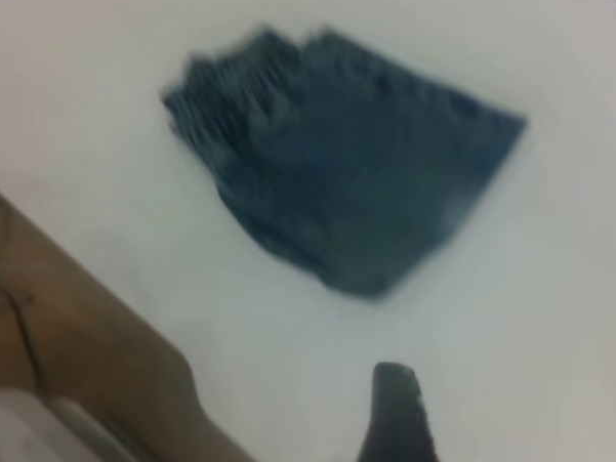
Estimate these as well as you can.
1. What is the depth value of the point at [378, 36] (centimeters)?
62.7 centimeters
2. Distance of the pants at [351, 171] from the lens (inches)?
22.7 inches
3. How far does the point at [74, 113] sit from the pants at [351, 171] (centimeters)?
27.6 centimeters
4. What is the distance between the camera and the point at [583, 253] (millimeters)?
558 millimeters
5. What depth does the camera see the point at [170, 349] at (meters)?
0.535 meters
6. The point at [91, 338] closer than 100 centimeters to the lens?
yes
